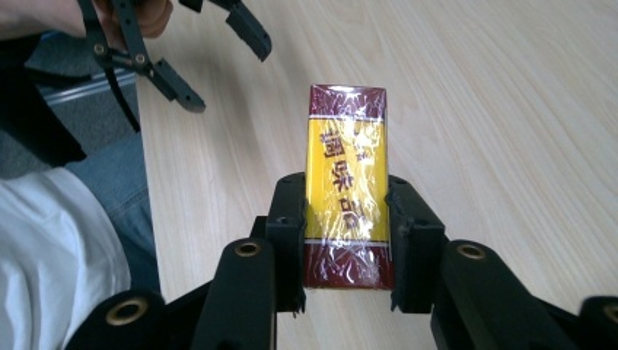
- the yellow-and-red packet width, estimated: 0.02 m
- the yellow-and-red packet real-world length: 0.06 m
